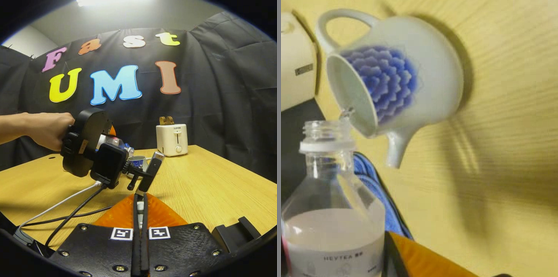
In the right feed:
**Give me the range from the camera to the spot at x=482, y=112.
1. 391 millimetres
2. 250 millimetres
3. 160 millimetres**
3

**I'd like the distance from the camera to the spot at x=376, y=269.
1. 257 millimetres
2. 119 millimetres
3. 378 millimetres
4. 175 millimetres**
2

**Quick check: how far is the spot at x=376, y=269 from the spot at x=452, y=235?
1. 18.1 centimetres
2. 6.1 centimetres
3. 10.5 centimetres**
1

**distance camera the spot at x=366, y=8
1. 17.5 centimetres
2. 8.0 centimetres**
1

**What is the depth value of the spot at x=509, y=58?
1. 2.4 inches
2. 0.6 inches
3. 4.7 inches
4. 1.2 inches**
3

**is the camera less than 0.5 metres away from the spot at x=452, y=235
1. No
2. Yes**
2

